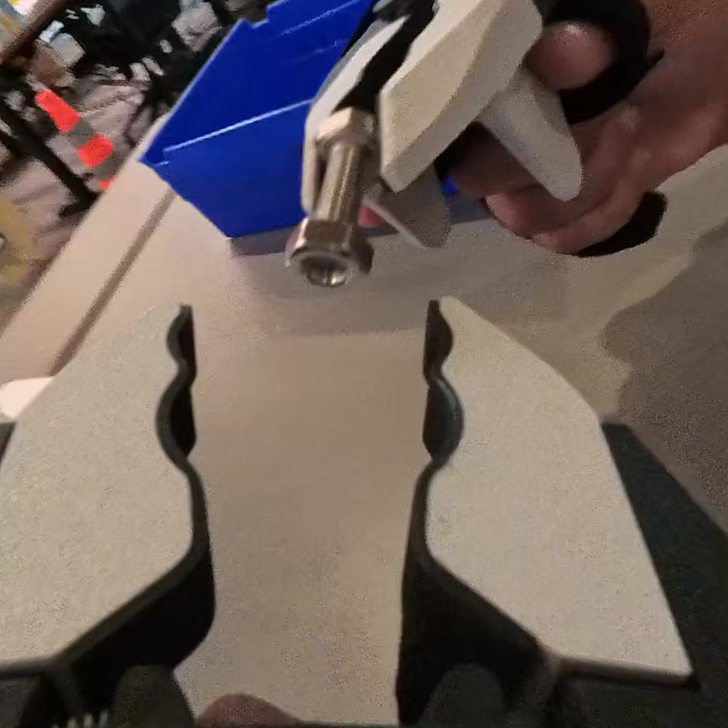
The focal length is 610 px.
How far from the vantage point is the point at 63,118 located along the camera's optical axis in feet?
5.549

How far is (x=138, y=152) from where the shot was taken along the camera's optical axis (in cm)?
81.8

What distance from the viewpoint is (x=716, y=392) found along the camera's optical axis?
0.264 metres

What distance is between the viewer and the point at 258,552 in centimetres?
32.0

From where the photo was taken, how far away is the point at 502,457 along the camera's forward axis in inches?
3.46

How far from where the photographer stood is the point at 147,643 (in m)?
0.067

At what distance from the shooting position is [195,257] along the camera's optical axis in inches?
21.69

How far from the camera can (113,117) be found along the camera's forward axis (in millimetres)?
3579

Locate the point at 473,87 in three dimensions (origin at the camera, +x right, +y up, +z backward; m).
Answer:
(0.023, 0.061, -0.135)

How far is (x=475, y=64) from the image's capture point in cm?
13.4
